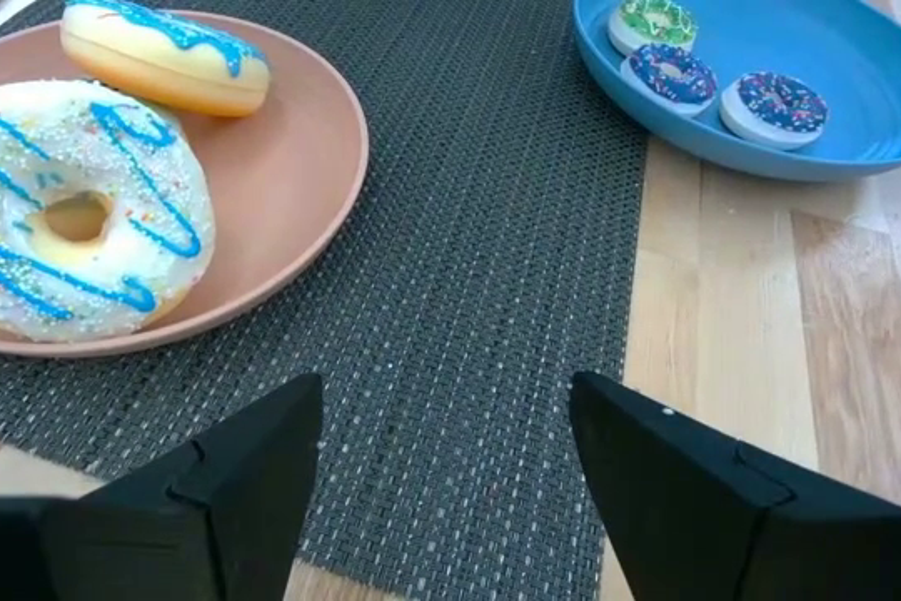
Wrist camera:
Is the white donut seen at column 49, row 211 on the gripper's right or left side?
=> left
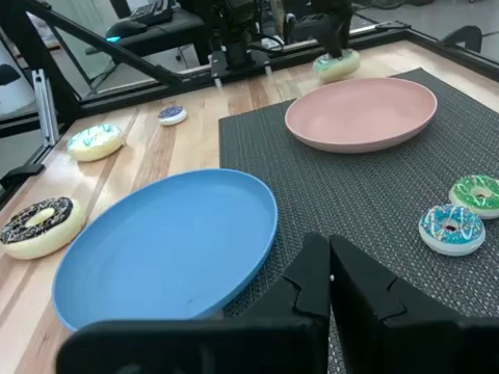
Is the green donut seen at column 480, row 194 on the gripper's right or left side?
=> right
